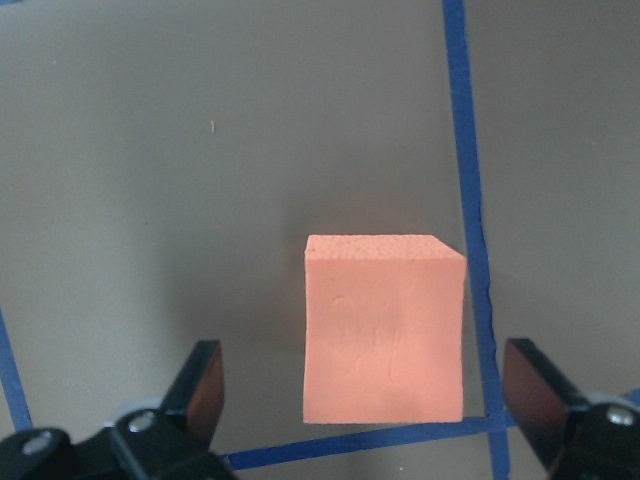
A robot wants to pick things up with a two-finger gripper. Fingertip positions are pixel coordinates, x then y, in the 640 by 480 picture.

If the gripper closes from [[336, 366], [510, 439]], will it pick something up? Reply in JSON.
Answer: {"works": false, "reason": "finger_hits_object"}

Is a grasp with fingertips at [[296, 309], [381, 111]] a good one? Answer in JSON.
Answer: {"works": false, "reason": "finger_hits_object"}

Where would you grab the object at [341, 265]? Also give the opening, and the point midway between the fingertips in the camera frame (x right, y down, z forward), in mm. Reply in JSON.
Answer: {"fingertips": [[283, 317], [469, 316]], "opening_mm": 80, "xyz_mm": [21, 34, 201]}

